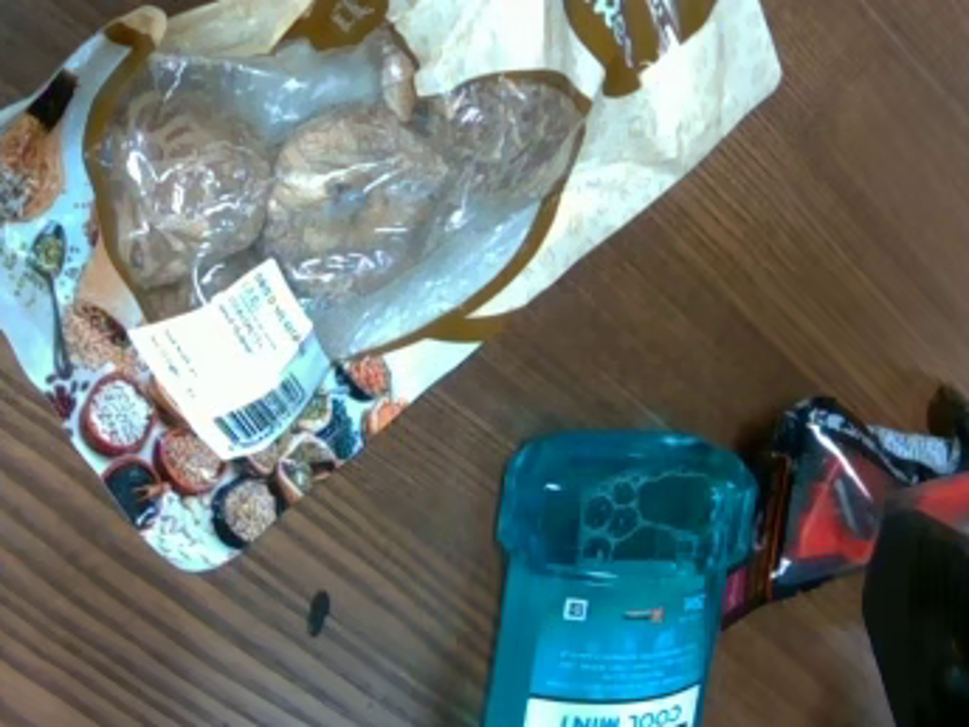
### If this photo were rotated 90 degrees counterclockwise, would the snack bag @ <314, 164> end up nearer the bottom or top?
Bottom

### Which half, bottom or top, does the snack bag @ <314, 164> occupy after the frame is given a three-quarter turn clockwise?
Bottom

